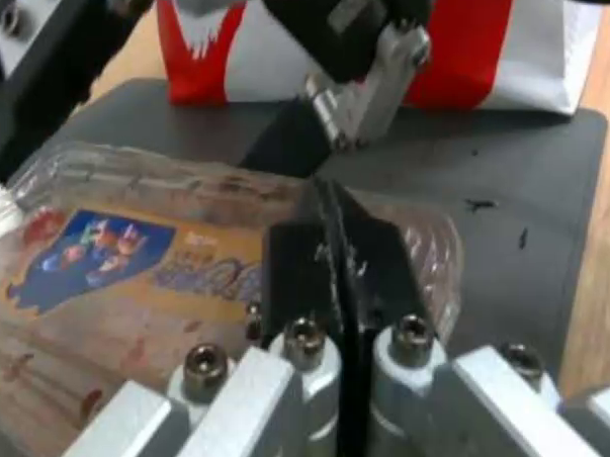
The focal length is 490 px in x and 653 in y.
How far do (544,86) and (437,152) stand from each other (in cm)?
6.0

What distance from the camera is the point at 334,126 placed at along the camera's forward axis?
185mm

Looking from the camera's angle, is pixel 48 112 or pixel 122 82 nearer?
pixel 48 112

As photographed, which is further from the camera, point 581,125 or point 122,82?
point 122,82

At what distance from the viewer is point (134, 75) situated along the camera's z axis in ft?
1.59

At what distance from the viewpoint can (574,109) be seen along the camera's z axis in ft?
0.89

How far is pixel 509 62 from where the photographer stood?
25.9 centimetres

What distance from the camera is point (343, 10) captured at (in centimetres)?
13.9

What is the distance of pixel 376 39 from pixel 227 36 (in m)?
0.18

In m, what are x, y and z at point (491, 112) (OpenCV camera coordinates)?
(0.109, -0.051, 0.292)

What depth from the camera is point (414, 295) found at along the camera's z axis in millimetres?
98

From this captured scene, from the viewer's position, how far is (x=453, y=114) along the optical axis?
0.979 ft

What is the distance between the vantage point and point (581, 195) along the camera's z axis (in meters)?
0.23

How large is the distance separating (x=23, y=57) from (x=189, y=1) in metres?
0.04

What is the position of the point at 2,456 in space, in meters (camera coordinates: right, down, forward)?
(-0.107, 0.061, 0.168)

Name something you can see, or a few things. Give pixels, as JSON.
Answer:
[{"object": "tray", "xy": [97, 281]}]

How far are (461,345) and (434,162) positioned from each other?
10.6 cm

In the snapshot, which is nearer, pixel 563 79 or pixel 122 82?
pixel 563 79
